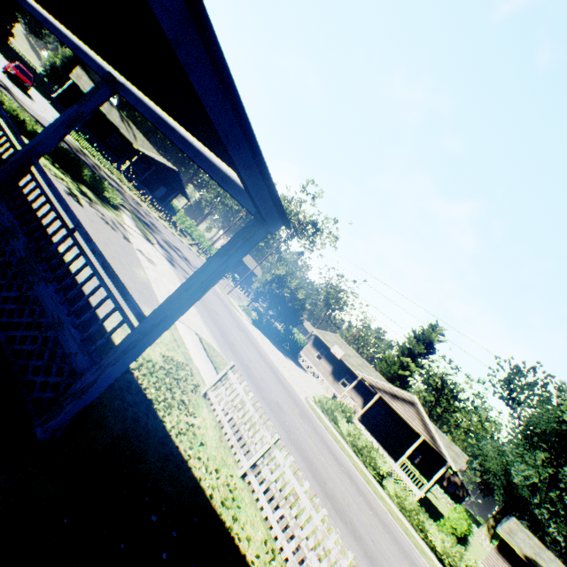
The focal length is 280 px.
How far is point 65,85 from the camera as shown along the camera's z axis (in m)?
40.7

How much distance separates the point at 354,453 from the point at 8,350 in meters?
21.1

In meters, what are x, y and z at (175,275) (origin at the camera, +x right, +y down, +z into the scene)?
(-6.92, -0.54, 18.22)

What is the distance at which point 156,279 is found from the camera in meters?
13.9

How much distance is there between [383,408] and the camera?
32.2 metres

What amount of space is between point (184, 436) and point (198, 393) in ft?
6.72

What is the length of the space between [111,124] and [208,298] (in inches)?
1491

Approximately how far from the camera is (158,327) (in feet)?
12.5

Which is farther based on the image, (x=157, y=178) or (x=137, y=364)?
(x=157, y=178)

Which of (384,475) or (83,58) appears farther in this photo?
(384,475)

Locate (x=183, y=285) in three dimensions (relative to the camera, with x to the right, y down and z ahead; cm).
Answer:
(-137, 3, 390)

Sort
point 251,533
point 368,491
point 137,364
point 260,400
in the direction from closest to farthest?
point 251,533 → point 137,364 → point 260,400 → point 368,491

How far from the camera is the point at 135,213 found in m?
24.5

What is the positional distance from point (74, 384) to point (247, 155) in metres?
3.85

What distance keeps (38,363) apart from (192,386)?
4665 mm

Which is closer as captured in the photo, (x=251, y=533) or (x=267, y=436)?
(x=251, y=533)

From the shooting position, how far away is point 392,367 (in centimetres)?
4425

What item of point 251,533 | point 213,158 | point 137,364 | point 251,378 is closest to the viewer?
point 213,158

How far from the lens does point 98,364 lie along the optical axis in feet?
12.5

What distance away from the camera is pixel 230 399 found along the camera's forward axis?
7965mm

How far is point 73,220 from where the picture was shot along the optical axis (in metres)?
4.87

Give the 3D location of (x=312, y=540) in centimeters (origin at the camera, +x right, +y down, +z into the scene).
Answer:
(56, 505, 556)

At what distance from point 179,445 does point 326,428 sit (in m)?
15.0
